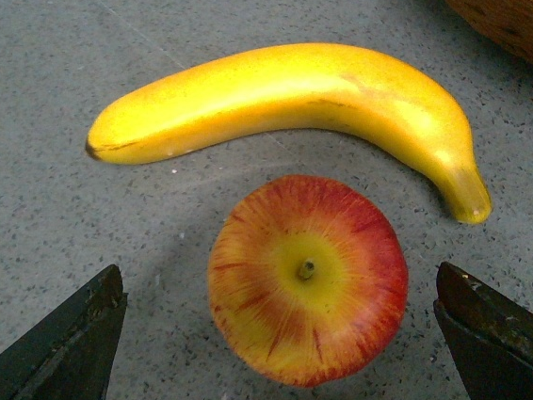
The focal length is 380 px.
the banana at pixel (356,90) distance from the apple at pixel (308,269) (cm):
9.6
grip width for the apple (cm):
6.0
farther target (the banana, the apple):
banana
